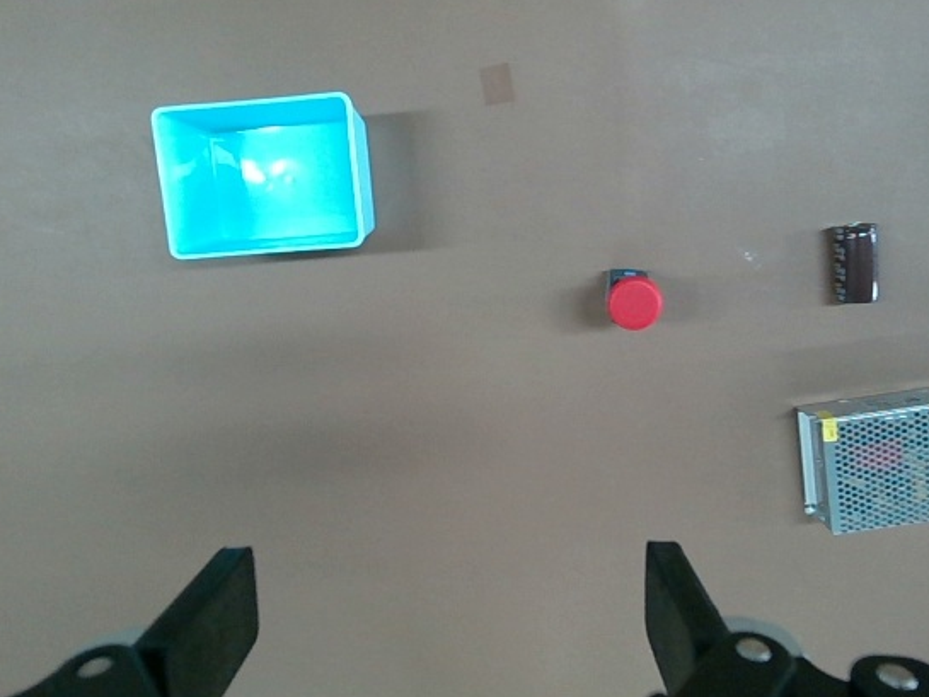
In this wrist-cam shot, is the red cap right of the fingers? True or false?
true
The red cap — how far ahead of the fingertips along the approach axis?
308 millimetres
